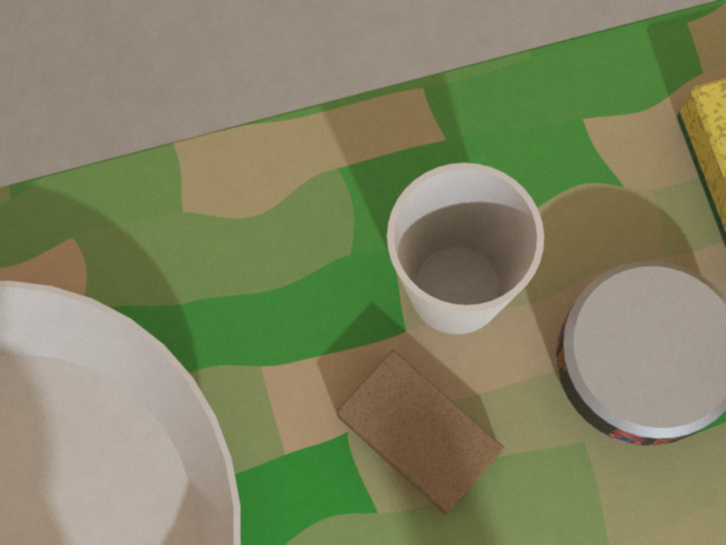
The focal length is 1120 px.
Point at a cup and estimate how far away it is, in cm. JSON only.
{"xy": [464, 244], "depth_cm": 56.5}
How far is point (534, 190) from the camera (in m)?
0.58
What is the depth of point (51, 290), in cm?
52.7
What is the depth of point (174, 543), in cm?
53.3
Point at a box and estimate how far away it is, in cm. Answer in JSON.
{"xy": [419, 431], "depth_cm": 52.7}
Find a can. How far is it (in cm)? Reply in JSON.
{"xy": [646, 353], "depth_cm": 51.9}
